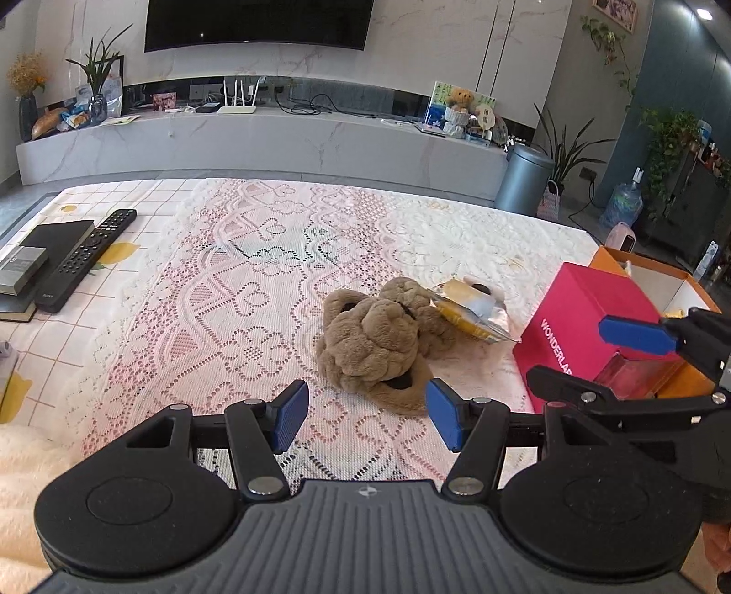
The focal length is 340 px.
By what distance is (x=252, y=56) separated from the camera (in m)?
1.378

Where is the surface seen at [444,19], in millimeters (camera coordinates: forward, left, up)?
(1324, -415, 1551)

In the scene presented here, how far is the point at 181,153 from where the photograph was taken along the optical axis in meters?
1.451

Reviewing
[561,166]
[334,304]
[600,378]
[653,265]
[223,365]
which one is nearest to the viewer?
[600,378]

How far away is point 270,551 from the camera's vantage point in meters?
0.045

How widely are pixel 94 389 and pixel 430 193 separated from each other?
178.0cm

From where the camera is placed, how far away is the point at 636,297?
10.32 inches

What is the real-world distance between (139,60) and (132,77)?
11.1cm

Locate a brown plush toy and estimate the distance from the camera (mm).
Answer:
(373, 341), 263 mm

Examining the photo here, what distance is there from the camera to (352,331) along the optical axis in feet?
0.872

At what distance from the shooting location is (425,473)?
0.766 ft

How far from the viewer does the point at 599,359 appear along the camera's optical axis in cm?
21.8

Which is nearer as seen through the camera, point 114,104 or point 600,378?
point 600,378

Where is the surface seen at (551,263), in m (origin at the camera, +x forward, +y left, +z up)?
(0.526, -0.317, 0.074)

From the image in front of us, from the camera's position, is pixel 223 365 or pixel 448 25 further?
pixel 448 25

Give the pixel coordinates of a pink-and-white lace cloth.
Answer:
(238, 302)

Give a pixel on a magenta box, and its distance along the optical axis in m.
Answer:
(590, 311), 0.235 m

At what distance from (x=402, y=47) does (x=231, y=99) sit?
95.9 cm

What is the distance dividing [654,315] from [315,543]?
1.151 feet

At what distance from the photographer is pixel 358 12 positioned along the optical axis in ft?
3.987
